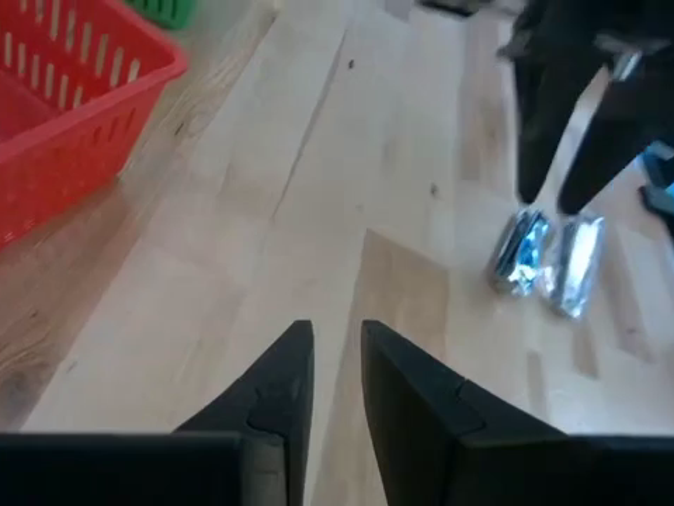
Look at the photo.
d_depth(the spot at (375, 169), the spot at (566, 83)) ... 0.045 meters
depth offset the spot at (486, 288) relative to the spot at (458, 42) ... -0.152 meters
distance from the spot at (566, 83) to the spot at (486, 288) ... 0.098 meters
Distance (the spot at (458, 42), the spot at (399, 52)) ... 0.083 meters
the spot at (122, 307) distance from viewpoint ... 0.147 meters
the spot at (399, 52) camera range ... 0.330 meters
